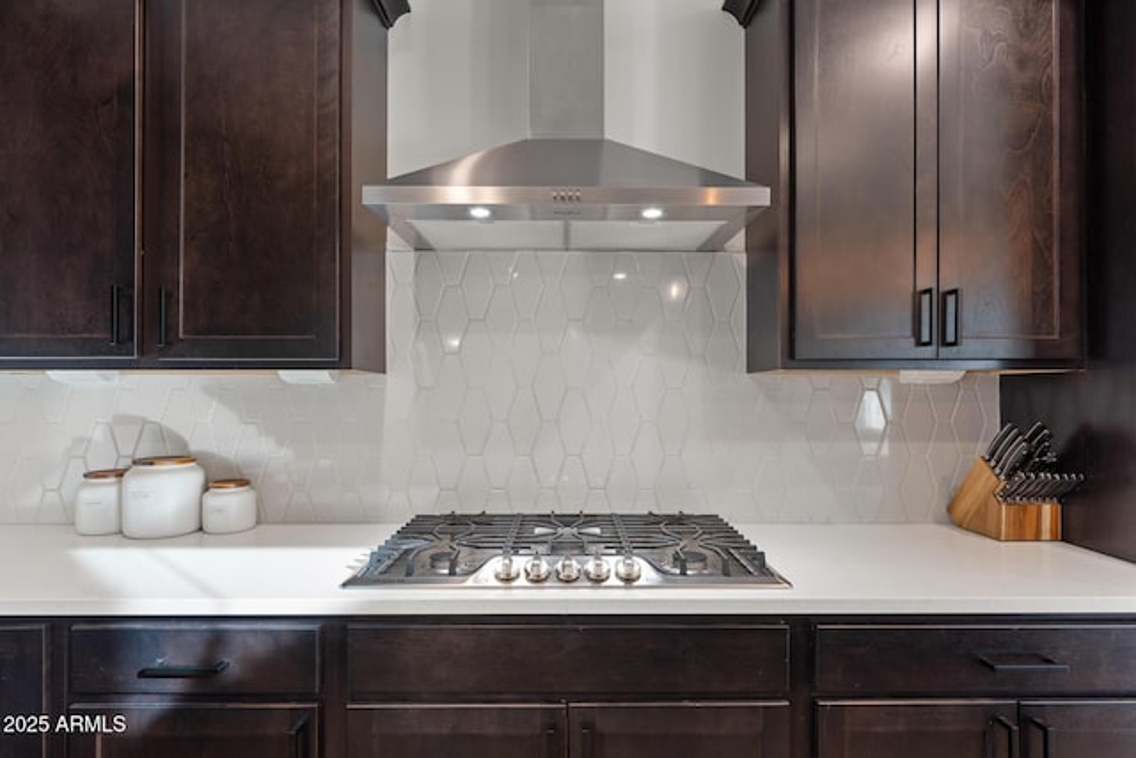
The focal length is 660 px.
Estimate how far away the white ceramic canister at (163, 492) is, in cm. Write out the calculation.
Edges: (120, 489), (204, 489)
True size ≈ 22.8 cm
Size in the image = 204 - 120 = 84 px
Distance from the camera = focal length × true size / size in the image = 660 × 22.8 / 84 = 179.1 cm
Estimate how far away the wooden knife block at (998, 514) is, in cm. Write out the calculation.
Edges: (959, 483), (1059, 541)
True size ≈ 31.6 cm
Size in the image = √((1059 - 959)² + (541 - 483)²) = 116 px
Distance from the camera = focal length × true size / size in the image = 660 × 31.6 / 116 = 179.8 cm
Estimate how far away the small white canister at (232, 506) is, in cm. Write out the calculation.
Edges: (230, 478), (230, 533)
True size ≈ 15.7 cm
Size in the image = 533 - 478 = 55 px
Distance from the camera = focal length × true size / size in the image = 660 × 15.7 / 55 = 188.4 cm
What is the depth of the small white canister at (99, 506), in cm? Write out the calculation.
Edges: (99, 469), (99, 535)
True size ≈ 18.4 cm
Size in the image = 535 - 469 = 66 px
Distance from the camera = focal length × true size / size in the image = 660 × 18.4 / 66 = 184.0 cm
